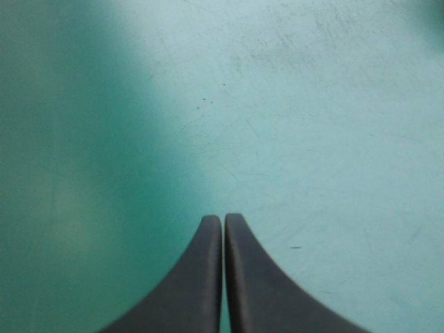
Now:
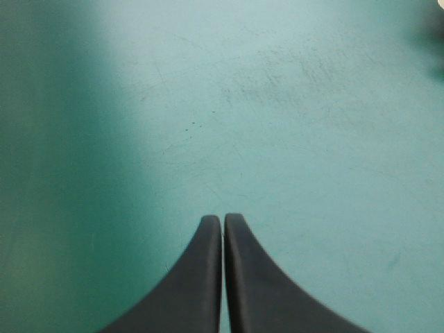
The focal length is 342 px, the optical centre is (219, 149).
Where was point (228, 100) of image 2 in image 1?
[238, 69]
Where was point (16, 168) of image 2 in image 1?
[39, 164]
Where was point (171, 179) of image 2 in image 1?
[187, 162]
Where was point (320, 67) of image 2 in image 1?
[336, 18]
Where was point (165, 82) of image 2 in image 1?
[171, 55]
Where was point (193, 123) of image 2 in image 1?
[204, 99]
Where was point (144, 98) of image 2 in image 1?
[152, 75]
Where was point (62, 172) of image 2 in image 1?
[82, 164]
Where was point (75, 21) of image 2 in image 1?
out of view
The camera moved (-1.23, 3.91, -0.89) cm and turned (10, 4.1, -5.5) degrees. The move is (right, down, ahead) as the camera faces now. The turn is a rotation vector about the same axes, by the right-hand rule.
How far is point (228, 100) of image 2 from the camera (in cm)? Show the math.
Same point in image 1: (238, 69)
Lens distortion: small
Corrected for the turn = (238, 69) rotated by (-10, -4.1, 5.5) degrees = (218, 131)
Disparity in y = 131 − 100 = 31 px
Pixels from centre = 131 − 149 = -18 px
Depth = (focal length × move down − pixels from centre × move ahead) / disparity = (342 × 3.91 − (-18) × (-0.89)) / 31 = (1337.22 − 16.02) / 31 = 1321.2 / 31 = 42.6 cm
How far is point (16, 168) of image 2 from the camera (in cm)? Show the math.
Same point in image 1: (39, 164)
Lens distortion: small
Corrected for the turn = (39, 164) rotated by (-10, -4.1, 5.5) degrees = (-1, 207)
Disparity in y = 207 − 168 = 39 px
Pixels from centre = 207 − 149 = 58 px
Depth = (focal length × move down − pixels from centre × move ahead) / disparity = (342 × 3.91 − 58 × (-0.89)) / 39 = (1337.22 − (-51.62)) / 39 = 1388.84 / 39 = 35.6 cm
